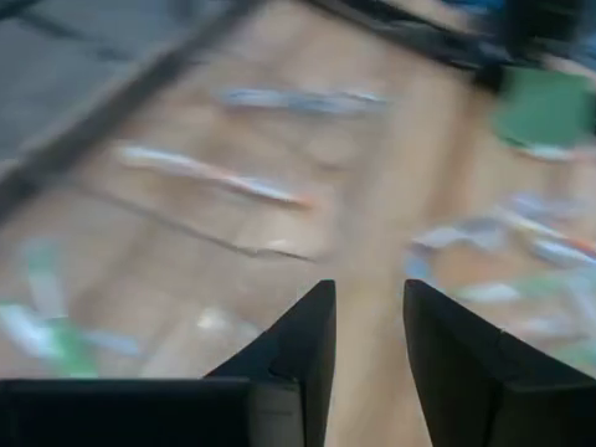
the spot at x=306, y=307 depth (m) ... 0.085
Distance (the spot at x=317, y=26, the spot at x=116, y=365) (m) ... 0.504
the spot at x=116, y=365 vs the spot at x=49, y=80 nearer ... spot at x=116, y=365
the spot at x=101, y=220 depth (from camera) (m) ... 0.360
more distant: the spot at x=317, y=26 or the spot at x=335, y=232 ... spot at x=317, y=26
depth at the spot at x=253, y=62 (m) ... 0.512
